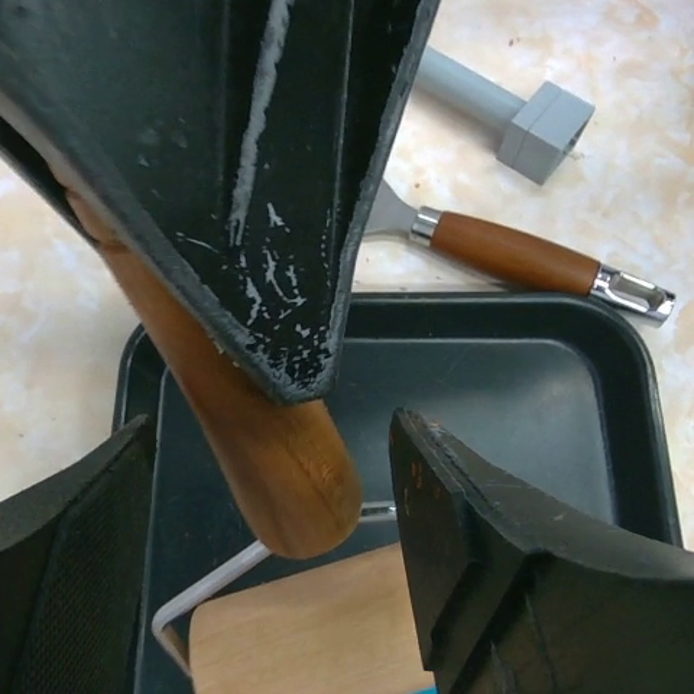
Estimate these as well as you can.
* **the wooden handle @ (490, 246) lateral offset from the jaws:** right: 10.0 cm
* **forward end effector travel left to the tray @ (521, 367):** 10.6 cm
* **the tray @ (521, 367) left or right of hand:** right
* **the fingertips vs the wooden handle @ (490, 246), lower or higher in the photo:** lower
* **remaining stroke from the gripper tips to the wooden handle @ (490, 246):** 15.0 cm
